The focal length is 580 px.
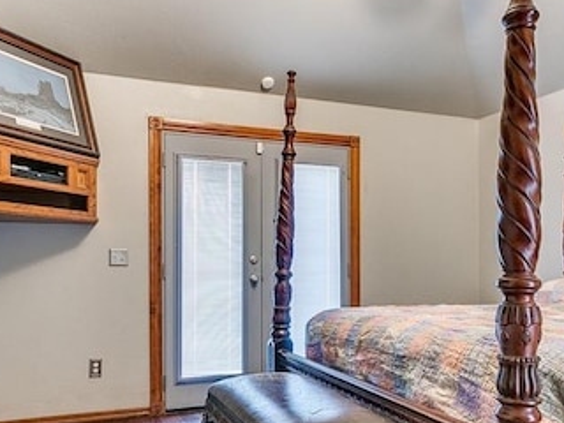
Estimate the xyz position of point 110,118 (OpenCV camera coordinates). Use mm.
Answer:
(-1119, -593, 3932)

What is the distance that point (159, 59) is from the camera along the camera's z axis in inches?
154

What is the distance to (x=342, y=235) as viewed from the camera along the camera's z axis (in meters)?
4.43

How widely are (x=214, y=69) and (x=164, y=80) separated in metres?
0.34

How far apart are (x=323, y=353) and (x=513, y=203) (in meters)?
1.45

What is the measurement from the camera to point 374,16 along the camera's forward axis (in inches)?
155

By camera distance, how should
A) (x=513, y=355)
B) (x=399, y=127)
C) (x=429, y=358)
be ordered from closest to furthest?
(x=513, y=355) < (x=429, y=358) < (x=399, y=127)

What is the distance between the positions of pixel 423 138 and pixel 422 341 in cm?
313

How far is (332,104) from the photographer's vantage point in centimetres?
451

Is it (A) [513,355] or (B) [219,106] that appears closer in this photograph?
(A) [513,355]

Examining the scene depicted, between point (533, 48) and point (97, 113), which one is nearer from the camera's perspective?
point (533, 48)

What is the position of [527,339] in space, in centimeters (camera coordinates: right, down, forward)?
(57, 30, 130)

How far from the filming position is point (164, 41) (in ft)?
12.5

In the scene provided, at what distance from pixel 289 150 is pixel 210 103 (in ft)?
4.56

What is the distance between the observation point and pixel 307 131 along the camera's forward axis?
4.41m

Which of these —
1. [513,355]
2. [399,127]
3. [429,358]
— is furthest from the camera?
[399,127]

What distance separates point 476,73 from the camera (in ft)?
14.6

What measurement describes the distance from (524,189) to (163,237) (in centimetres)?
292

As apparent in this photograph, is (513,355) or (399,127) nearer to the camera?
(513,355)

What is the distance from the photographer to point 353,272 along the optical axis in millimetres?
4417

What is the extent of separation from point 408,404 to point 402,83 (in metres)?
3.13

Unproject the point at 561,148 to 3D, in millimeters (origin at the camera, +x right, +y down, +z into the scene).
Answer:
(2003, -441, 4093)

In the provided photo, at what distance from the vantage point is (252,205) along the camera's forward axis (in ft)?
13.7
